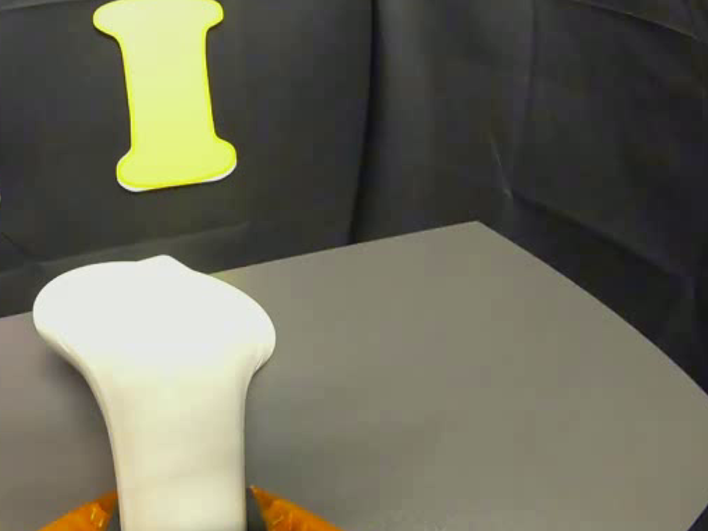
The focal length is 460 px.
- Which has more distance from the camera: the point at (381, 495) or the point at (479, 227)?
- The point at (479, 227).
- Which of the point at (63, 18) and the point at (291, 310) is at the greater distance from the camera?
- The point at (63, 18).
- Roughly how far is the point at (381, 495) from the point at (479, 227) in the actual scene?
- 244 millimetres.
- Tell me the distance from the viewpoint to the point at (82, 120).
- 482 millimetres.
- How much distance separates the camera from the point at (491, 438)?
- 180 millimetres.
